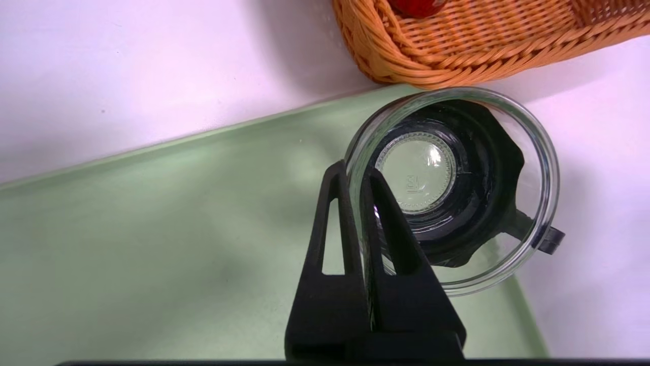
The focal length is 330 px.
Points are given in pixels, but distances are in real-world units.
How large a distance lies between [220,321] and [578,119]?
0.341 m

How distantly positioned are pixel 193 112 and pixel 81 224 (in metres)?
0.093

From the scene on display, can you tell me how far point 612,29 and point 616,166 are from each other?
13.0 cm

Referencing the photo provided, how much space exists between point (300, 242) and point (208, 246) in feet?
0.189

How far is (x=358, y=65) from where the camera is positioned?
247 millimetres

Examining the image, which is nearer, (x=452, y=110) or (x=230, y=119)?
(x=452, y=110)

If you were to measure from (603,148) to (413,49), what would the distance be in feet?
0.769

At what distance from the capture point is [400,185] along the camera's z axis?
188mm

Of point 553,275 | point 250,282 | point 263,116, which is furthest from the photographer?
point 553,275

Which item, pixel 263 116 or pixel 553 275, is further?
pixel 553 275

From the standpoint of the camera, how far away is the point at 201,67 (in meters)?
0.222

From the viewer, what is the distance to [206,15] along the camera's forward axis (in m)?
0.231

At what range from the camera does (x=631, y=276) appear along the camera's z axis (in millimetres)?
273

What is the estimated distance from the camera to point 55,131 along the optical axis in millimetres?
193

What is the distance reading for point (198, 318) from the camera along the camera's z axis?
19.2cm

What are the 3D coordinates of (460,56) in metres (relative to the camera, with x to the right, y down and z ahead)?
(0.083, -0.074, 0.195)

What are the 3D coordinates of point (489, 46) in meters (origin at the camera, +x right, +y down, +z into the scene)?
(0.147, -0.117, 0.284)

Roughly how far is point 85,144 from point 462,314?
271 millimetres

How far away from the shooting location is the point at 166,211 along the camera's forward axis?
0.652 ft

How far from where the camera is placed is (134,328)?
0.601ft

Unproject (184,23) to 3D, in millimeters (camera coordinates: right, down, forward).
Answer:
(-95, -109, 225)

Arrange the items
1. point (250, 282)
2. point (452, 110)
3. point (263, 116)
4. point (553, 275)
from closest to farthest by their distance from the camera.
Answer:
point (452, 110), point (250, 282), point (263, 116), point (553, 275)

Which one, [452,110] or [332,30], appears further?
[332,30]
